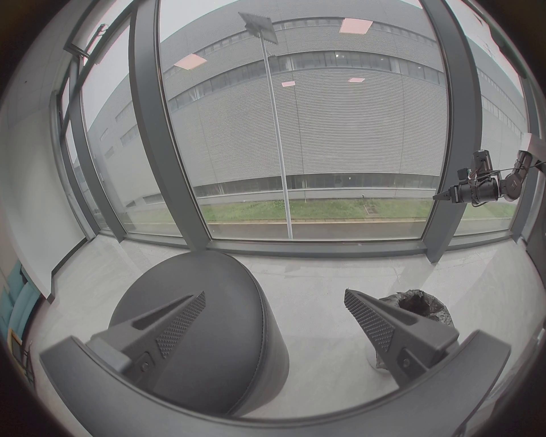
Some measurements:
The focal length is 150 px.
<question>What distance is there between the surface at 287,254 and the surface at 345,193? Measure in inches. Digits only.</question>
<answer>17.4</answer>
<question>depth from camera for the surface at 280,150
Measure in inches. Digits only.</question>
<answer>24.5</answer>
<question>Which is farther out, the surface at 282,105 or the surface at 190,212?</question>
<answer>surface at 190,212</answer>
